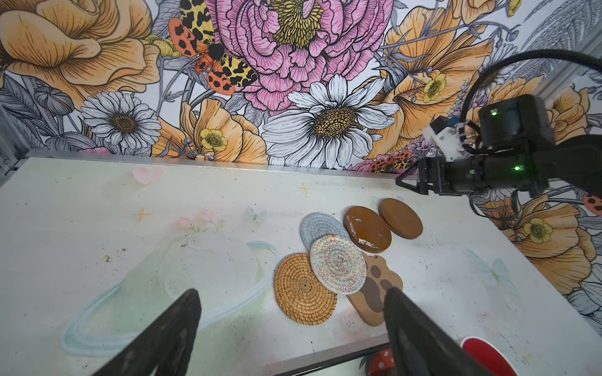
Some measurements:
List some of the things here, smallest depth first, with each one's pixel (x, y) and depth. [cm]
1. red cup: [491, 359], 27.4 cm
2. woven straw coaster: [299, 295], 33.7 cm
3. brown bear-shaped coaster: [368, 302], 35.7 cm
4. speckled white round coaster: [339, 265], 38.5 cm
5. speckled white round coaster: [314, 226], 44.1 cm
6. brown round wooden coaster: [366, 229], 46.6 cm
7. brown round wooden coaster: [402, 220], 51.6 cm

